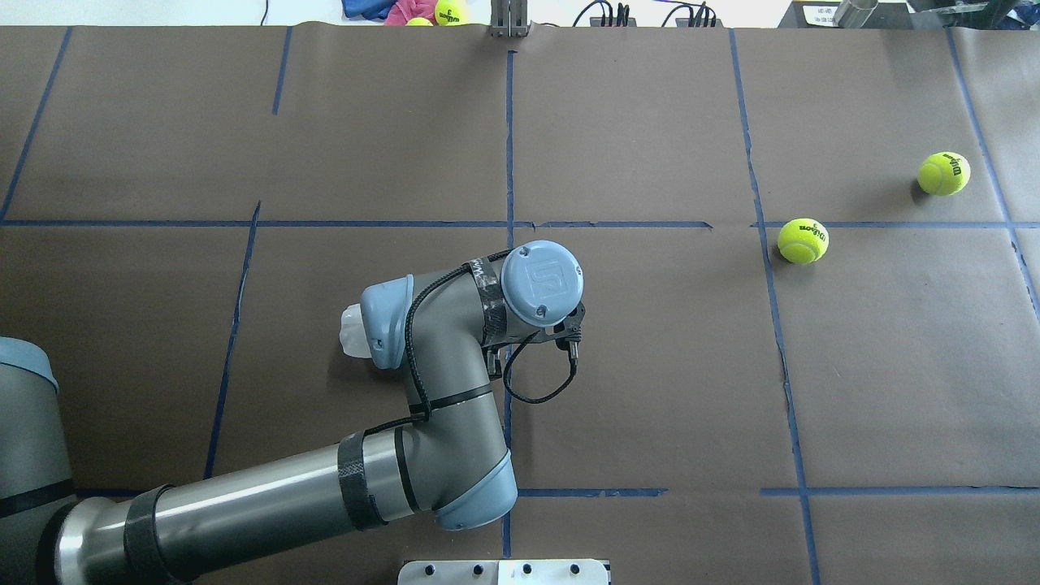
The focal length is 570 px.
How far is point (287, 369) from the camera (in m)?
0.816
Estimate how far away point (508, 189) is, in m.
0.922
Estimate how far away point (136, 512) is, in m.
0.454
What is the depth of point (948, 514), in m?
0.755
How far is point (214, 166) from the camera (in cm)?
93.1
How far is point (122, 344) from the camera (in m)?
0.821
